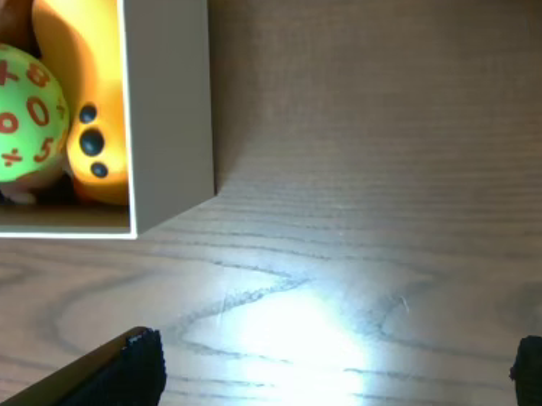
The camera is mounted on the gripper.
**Estimate how far the surface at 81,344 lies from the surface at 146,146 in the physical scene. I need it in metres. Format: JSON**
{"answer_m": 0.203}

**Estimate how far the surface at 519,149 lies from the surface at 447,350 in the physical scene. I need it in metres. Format: JSON**
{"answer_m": 0.139}

**Estimate how far the surface at 497,39 lies from the surface at 473,217 in the physical scene. I need it in metres. Format: JSON**
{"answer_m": 0.108}

**Which is further into the scene, the surface at 81,344 or the surface at 447,350? Format: JSON**
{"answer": "surface at 81,344"}

